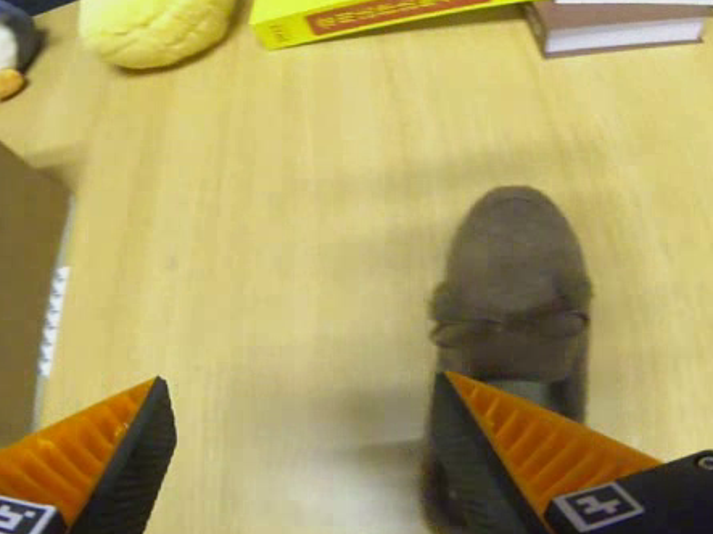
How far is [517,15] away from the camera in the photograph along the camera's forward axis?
1.348 ft

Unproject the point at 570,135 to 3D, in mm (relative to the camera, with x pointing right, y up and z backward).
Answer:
(159, 103, -355)

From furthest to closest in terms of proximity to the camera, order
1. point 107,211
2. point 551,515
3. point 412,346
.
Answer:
1. point 107,211
2. point 412,346
3. point 551,515

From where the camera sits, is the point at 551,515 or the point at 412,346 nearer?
the point at 551,515

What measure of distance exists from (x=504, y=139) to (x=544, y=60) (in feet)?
0.326

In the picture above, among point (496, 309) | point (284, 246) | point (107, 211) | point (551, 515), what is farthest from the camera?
point (107, 211)

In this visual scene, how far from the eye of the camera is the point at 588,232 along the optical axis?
1.079 ft

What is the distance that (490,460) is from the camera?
0.107 meters

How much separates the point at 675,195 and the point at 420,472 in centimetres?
26.5

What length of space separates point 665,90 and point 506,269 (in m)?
0.248

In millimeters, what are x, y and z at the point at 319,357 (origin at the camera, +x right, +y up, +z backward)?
(-23, -68, -340)

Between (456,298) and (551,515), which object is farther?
(456,298)

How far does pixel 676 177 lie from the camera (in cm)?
32.5

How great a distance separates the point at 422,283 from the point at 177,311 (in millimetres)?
175

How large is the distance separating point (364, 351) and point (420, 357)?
0.036 meters

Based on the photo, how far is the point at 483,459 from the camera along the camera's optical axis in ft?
0.355

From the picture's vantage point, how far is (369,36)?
43.4 centimetres

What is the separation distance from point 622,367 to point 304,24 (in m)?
0.401

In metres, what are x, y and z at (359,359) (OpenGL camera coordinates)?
(0.003, -0.068, -0.334)

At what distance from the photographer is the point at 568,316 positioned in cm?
24.0

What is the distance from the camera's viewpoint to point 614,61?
371 mm

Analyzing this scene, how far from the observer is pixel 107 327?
1.231 ft
